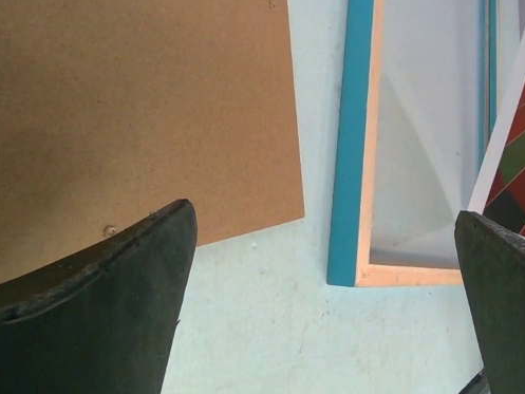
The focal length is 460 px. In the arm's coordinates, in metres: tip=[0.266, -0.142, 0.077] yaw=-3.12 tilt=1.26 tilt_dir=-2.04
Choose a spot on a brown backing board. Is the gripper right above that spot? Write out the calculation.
Brown backing board: pixel (87, 86)
Where the gripper would land: (182, 222)
Error right in the image ≈ -0.044 m
Error up in the image ≈ 0.048 m
Image right, in the arm's axes = (cos(yaw), sin(yaw)) = (cos(-3.12), sin(-3.12)) = (-1.000, -0.022)
Image up, in the arm's axes = (-sin(yaw), cos(yaw)) = (0.022, -1.000)
Move = error right × image right + error up × image up = -0.044 × (-1.000, -0.022) + 0.048 × (0.022, -1.000) = (0.045, -0.047) m
New position = tip + move = (0.266, -0.142) + (0.045, -0.047) = (0.311, -0.189) m
Distance to move = √(0.045² + (-0.047)²) = 0.065 m
Lined up (within 0.02 m)? 0.065 ≥ 0.02, so no
